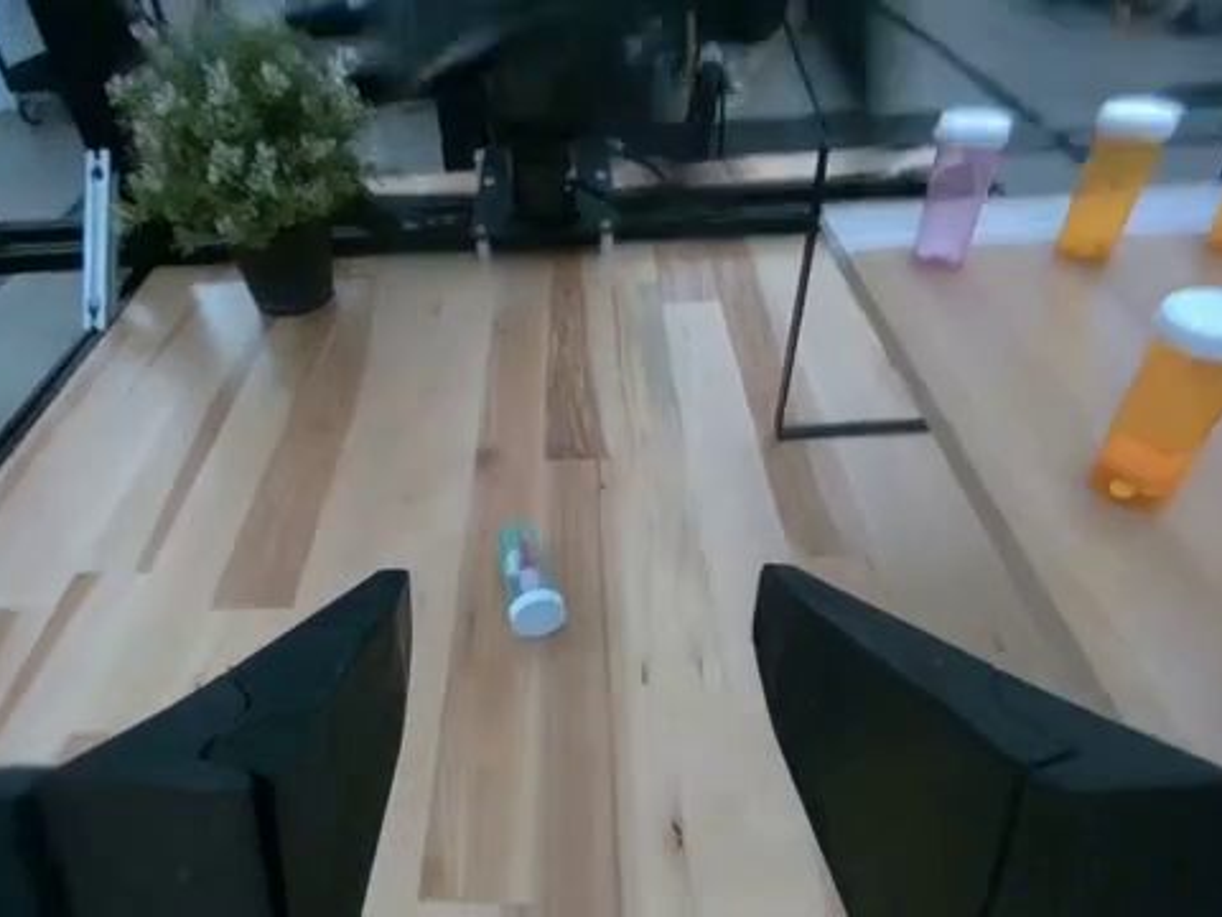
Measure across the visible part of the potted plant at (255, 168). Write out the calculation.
Real span ~ 15.1 cm
Edges: (136, 168), (360, 168)
Apparent span = 360 - 136 = 224 px
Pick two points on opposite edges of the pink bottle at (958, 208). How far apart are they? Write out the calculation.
Real span ~ 6.5 cm
Edges: (948, 266), (976, 108)
Apparent span = sqrt((976 - 948)**2 + (266 - 108)**2) = 160 px
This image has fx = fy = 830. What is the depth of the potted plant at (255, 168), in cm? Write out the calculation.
Depth = focal length * real span / apparent span = 830 * 15.1 / 224 = 56.0 cm
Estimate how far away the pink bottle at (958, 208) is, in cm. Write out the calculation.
Depth = focal length * real span / apparent span = 830 * 6.5 / 160 = 33.7 cm
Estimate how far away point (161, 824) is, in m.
0.046
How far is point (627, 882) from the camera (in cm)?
31.9
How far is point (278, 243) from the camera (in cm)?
62.6
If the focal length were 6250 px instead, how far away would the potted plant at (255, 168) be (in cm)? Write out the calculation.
Depth = focal length * real span / apparent span = 6250 * 15.1 / 224 = 421.3 cm
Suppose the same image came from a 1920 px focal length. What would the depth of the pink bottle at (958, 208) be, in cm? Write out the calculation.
Depth = focal length * real span / apparent span = 1920 * 6.5 / 160 = 78.0 cm
